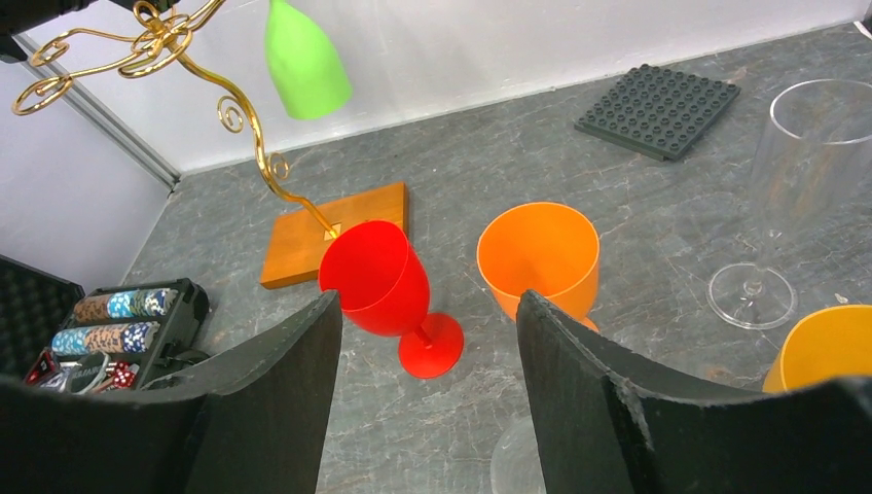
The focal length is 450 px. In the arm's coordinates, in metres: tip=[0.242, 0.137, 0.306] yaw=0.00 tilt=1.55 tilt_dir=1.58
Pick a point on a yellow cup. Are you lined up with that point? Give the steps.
Yellow cup: at (825, 352)
Where the gripper would land, going straight down: (555, 474)
Offset right in the image ≈ 0.168 m
Offset up in the image ≈ 0.025 m
Image right, in the arm's axes = (cos(yaw), sin(yaw)) = (cos(0.00), sin(0.00)) = (1.000, 0.000)
Image up, in the arm's axes = (-sin(yaw), cos(yaw)) = (0.000, 1.000)
Move = offset right × image right + offset up × image up = 0.168 × (1.000, 0.000) + 0.025 × (0.000, 1.000) = (0.168, 0.025) m
Goal = tip + move = (0.242, 0.137) + (0.168, 0.025) = (0.410, 0.162) m
Length of the move = √(0.168² + 0.025²) = 0.170 m
Lined up (within 0.02 m)? 0.170 ≥ 0.02, so no
